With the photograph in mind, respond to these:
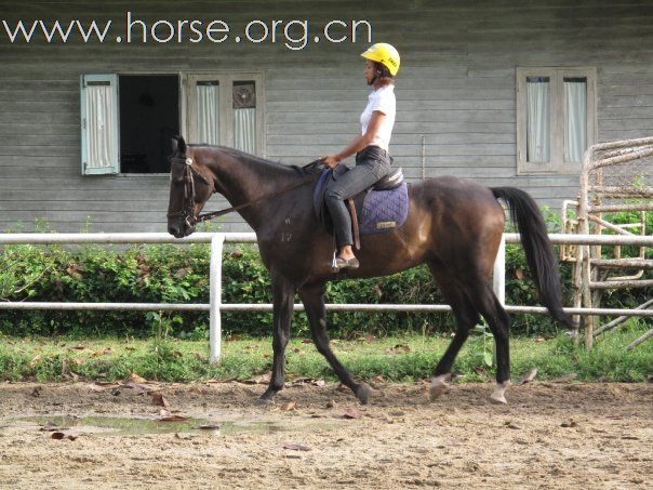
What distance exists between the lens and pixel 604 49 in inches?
1102

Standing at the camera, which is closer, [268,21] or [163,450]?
[163,450]

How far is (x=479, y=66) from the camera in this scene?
28.2 meters

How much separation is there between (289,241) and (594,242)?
2831mm

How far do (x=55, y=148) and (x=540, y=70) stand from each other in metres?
7.46

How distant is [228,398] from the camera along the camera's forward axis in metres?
15.0

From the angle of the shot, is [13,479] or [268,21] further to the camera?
[268,21]

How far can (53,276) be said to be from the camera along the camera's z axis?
2194cm

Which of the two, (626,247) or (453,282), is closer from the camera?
(453,282)

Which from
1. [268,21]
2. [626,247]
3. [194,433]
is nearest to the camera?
[194,433]

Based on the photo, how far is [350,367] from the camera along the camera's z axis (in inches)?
644

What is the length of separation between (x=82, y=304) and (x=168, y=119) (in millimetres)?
18720

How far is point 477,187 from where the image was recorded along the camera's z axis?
15.2 m

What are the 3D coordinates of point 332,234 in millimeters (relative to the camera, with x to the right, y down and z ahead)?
(47, -85, 14682)

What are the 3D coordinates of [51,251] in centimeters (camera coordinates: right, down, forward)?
(-339, 8, 2304)

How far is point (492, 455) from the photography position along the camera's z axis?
10814 millimetres

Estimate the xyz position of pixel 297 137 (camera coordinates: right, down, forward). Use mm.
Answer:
(-435, -1625, 28391)

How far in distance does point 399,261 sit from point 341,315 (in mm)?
6391

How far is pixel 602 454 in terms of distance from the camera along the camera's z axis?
10.9 meters

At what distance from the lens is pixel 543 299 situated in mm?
14932

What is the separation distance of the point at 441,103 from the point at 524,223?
13.2 metres

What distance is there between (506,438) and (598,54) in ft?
55.6

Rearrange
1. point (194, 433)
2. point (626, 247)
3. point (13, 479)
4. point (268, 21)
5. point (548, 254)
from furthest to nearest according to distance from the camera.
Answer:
point (268, 21) → point (626, 247) → point (548, 254) → point (194, 433) → point (13, 479)
